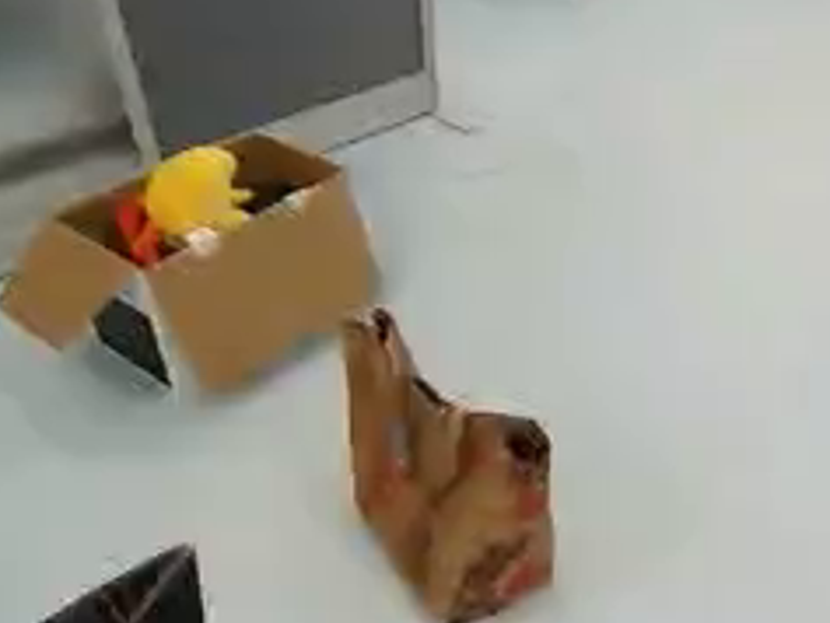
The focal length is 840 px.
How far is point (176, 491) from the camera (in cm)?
134.3
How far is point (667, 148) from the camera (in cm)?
233.5
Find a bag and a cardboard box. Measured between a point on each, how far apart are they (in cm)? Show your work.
Bag: at (450, 481), depth ≈ 105.9 cm
Cardboard box: at (225, 309), depth ≈ 142.2 cm
Offset in the image plane ≈ 48.6 cm
Depth offset = 142.2 - 105.9 = 36.3 cm
Straight-line distance = sqrt(offset in the image plane^2 + depth offset^2) = sqrt(48.6^2 + 36.3^2) = 60.7 cm
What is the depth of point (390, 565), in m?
1.231
